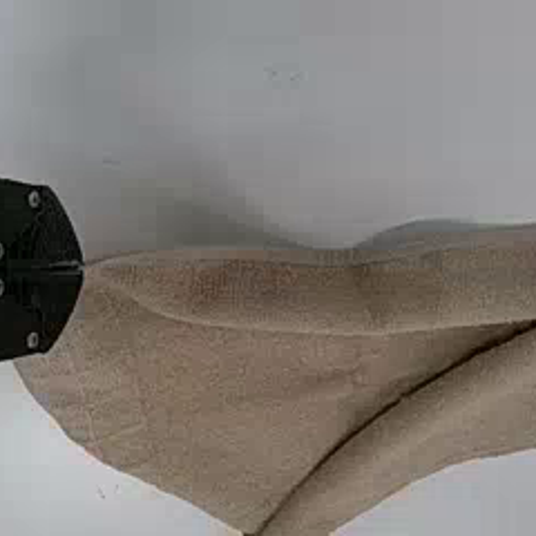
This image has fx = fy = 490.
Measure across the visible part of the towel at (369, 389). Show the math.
Physical size ~ 17.5 cm
Edges: (359, 250), (378, 502)
Size in the image = sqrt((378 - 359)**2 + (502 - 250)**2) = 253 px
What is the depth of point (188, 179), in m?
0.31
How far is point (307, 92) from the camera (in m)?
0.30
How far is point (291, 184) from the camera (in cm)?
31.5
